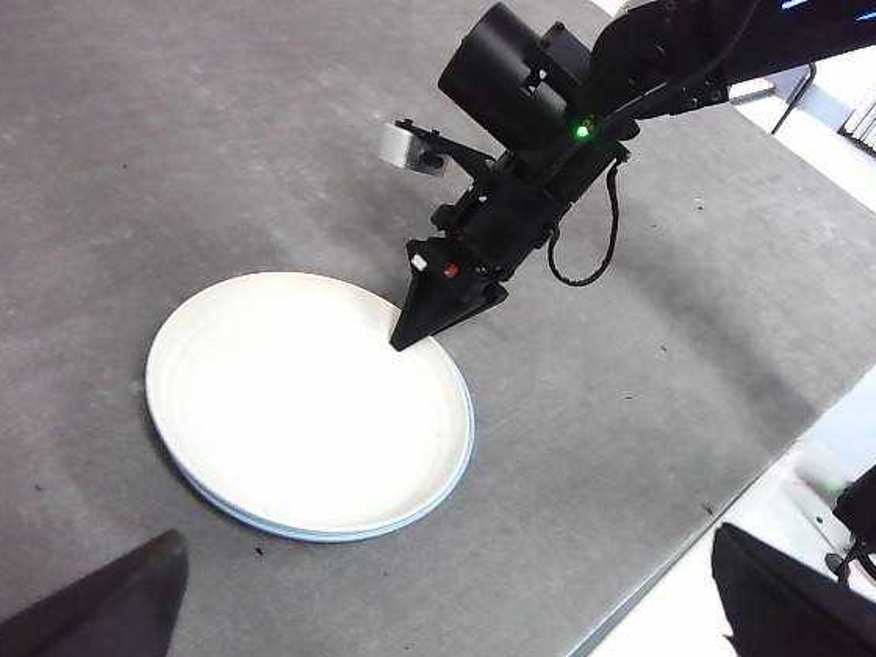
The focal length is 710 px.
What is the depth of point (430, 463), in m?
0.465
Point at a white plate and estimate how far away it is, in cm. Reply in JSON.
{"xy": [321, 434], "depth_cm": 45.8}
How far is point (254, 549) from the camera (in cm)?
40.7
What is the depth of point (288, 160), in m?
0.646
